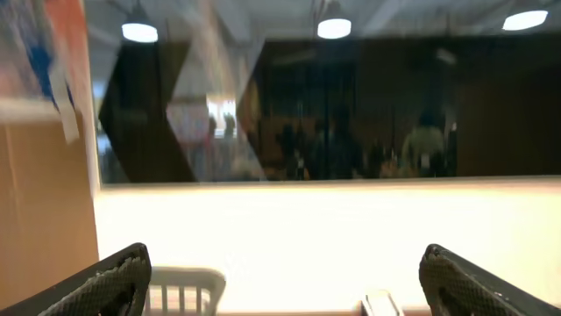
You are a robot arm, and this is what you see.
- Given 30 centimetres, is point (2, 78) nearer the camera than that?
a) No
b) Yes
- a
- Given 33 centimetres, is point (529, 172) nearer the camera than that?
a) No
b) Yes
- a
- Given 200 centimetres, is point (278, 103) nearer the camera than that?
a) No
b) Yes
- b
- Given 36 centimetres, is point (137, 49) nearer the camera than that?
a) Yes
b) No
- b
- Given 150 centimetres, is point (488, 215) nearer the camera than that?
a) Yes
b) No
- a
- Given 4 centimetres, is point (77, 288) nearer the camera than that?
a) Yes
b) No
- b
